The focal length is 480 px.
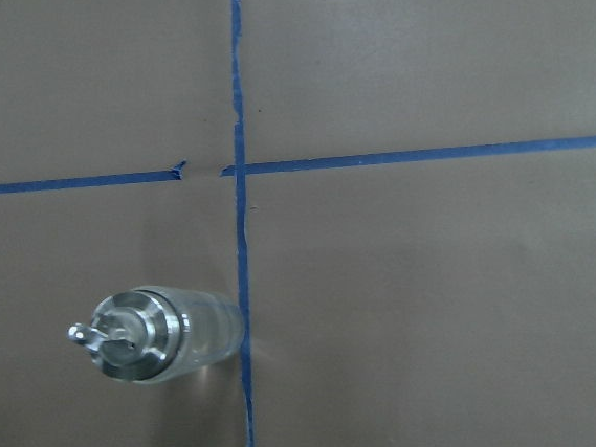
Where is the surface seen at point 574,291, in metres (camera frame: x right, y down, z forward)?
(0.235, 0.058, 0.413)

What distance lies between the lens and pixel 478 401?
40.6 cm

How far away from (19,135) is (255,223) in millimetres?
263

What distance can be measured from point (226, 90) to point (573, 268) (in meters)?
0.35

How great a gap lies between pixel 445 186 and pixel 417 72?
0.11 metres

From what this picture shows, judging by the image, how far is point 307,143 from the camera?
457 mm

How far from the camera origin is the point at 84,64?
49.5 centimetres

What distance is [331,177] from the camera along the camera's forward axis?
0.45 metres

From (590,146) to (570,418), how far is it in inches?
9.19

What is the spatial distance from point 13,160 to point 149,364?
0.32 meters

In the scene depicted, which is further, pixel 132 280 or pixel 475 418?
pixel 132 280

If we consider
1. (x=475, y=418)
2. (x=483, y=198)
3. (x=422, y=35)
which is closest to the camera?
(x=475, y=418)

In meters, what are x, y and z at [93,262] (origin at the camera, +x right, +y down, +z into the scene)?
(-0.194, 0.037, 0.460)

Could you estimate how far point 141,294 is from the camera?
0.976 ft

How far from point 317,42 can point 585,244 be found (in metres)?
0.30

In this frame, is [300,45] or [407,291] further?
[300,45]

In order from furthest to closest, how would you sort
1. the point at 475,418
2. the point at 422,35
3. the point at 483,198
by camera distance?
the point at 422,35 → the point at 483,198 → the point at 475,418

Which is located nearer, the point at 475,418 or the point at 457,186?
the point at 475,418

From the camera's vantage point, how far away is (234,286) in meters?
0.44

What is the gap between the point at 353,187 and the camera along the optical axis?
44.6cm

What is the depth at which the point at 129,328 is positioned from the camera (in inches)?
10.74

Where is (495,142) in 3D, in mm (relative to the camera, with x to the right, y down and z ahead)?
(179, -73, 439)

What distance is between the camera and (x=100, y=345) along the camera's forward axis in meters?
0.27
